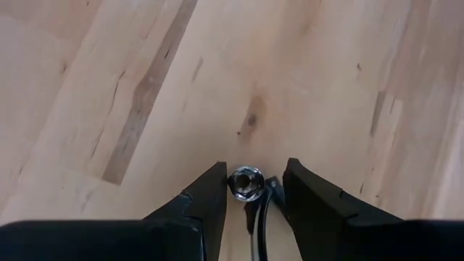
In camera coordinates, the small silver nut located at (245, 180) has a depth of 0.115 m.
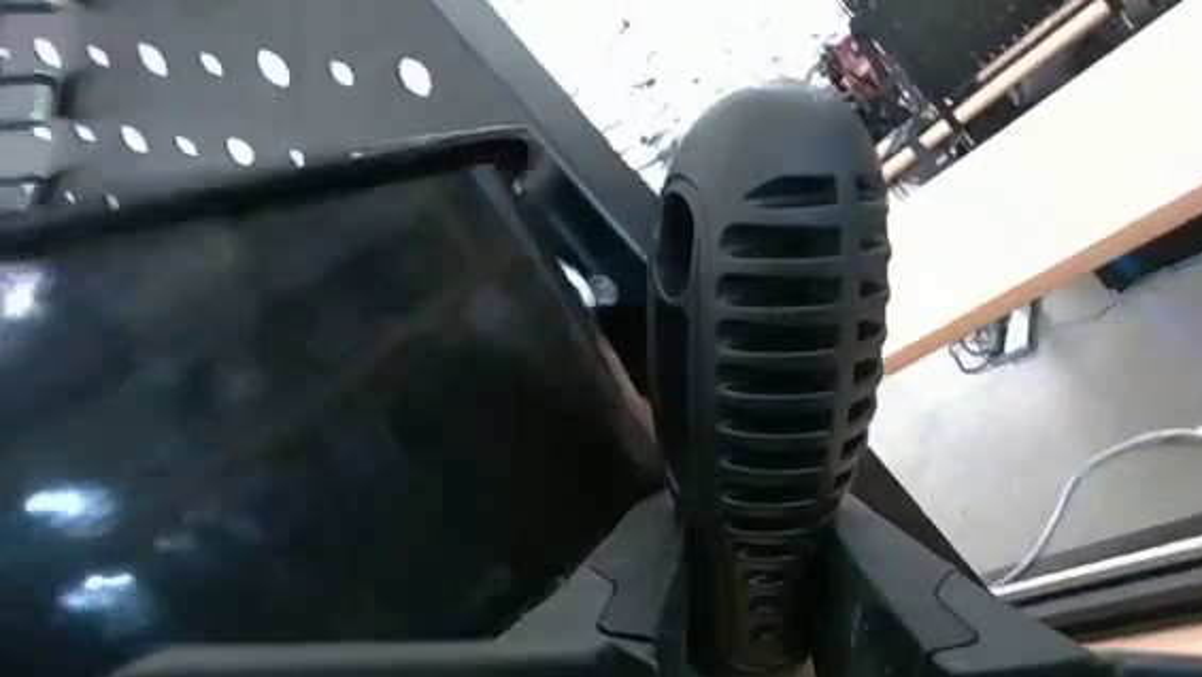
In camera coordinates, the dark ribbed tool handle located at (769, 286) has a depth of 0.074 m.
